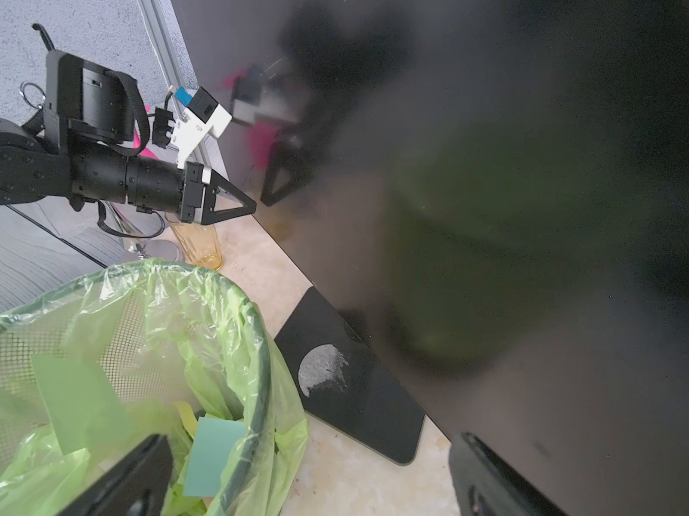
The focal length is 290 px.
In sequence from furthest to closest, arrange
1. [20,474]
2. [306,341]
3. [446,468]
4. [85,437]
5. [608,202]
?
[306,341], [446,468], [85,437], [20,474], [608,202]

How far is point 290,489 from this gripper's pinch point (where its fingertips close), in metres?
0.331

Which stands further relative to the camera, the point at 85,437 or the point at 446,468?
the point at 446,468

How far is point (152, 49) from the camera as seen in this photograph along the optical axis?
1.898ft

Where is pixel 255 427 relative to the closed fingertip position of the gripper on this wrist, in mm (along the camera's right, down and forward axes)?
(-40, 35, 62)

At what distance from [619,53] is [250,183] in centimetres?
34.0

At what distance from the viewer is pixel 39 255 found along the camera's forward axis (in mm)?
526

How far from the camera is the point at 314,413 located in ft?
1.288

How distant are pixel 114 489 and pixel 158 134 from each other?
34.5 centimetres

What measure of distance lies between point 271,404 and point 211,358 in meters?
0.157

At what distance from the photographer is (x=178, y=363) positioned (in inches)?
11.40

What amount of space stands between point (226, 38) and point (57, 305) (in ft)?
0.848

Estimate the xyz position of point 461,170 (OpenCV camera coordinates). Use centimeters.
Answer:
(4.7, -3.3, 12.7)

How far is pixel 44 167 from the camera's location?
0.770ft

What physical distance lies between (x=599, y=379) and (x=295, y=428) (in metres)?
0.221

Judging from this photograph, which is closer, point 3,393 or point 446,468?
point 3,393

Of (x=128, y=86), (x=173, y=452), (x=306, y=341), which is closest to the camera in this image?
(x=128, y=86)

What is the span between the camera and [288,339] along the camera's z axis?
1.524 feet

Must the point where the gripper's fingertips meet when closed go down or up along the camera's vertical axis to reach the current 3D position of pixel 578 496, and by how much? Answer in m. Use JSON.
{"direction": "down", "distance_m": 0.049}

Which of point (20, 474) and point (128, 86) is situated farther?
point (128, 86)

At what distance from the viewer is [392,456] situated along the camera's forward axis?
361 millimetres

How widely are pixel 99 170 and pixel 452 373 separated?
360mm

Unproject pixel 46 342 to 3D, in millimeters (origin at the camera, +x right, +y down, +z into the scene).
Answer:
(-247, 65, 211)

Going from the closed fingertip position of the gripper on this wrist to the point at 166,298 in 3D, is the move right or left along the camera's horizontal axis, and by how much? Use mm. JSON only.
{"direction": "left", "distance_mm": 145}

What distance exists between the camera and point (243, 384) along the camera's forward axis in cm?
19.6

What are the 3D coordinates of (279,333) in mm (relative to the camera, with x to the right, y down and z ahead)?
(-111, 119, 472)

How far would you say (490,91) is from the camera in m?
0.106
